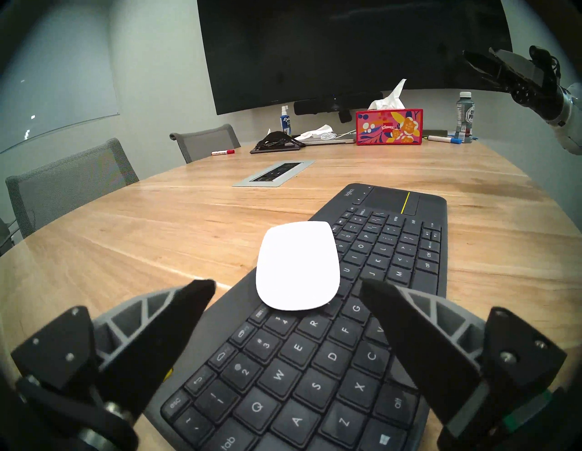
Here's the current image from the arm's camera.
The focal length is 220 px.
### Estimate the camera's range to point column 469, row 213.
Approx. 26 cm.

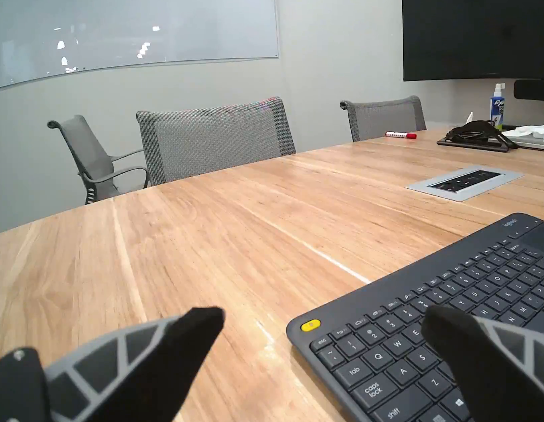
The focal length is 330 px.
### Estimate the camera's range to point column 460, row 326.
Approx. 8 cm.

